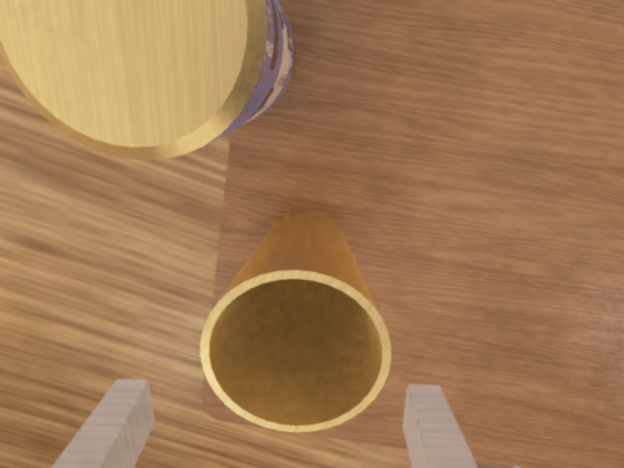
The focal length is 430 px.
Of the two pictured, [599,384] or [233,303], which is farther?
[599,384]

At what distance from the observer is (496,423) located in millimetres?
286

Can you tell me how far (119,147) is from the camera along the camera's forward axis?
0.11 meters

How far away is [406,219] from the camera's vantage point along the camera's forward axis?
239 millimetres

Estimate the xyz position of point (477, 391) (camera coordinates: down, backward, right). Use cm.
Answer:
(10.2, -27.8, 10.7)

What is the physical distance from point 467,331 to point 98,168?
0.23m

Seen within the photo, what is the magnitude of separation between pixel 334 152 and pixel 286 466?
0.22 m

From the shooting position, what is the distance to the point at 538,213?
237 millimetres

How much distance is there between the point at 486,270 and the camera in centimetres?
24.9

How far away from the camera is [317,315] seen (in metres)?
0.22

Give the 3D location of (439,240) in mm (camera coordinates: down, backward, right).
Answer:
(4, -243, 72)

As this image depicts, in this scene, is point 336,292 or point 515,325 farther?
point 515,325

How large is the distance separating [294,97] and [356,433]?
221 mm

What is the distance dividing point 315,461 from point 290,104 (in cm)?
24.1

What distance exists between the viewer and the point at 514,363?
0.885ft

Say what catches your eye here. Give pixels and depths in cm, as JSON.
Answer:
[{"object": "can", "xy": [147, 68], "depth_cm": 10.1}, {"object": "cup", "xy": [297, 331], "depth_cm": 20.8}]

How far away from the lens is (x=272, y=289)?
22.8 cm

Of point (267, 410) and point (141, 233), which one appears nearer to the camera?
point (267, 410)
